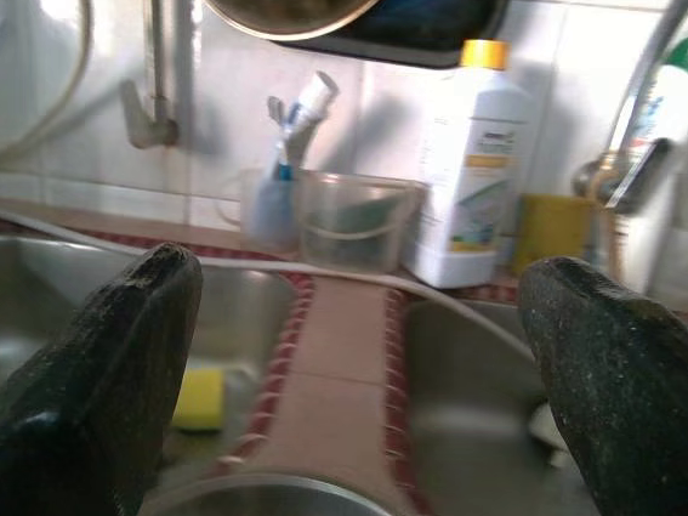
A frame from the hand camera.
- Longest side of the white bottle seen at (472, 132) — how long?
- 22.7 cm
